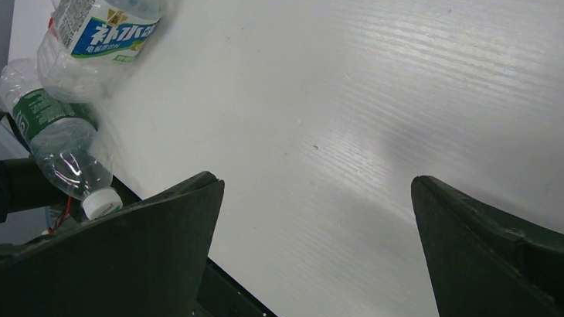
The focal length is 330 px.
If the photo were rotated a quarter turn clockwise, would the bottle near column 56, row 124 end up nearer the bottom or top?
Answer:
top
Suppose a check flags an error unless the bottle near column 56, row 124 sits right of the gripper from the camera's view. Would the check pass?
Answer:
no
